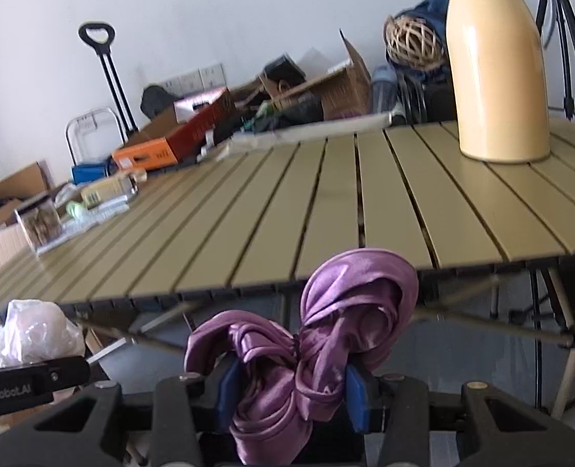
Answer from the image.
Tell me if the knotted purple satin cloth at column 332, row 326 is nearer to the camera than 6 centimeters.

No.

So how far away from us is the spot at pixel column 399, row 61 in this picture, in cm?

Maybe 110.2 centimeters.

